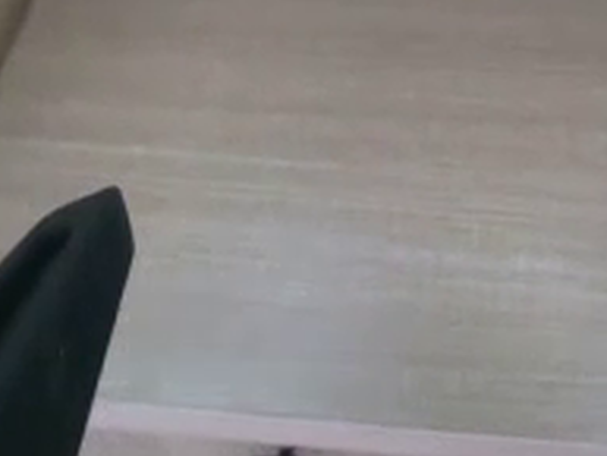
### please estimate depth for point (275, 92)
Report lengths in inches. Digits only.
20.7

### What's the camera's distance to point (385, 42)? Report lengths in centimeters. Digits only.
53.9

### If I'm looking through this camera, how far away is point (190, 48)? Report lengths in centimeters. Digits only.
54.9

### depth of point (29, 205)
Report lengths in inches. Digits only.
19.6

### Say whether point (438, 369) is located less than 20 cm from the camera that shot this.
No.

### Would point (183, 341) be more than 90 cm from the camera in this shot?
No.

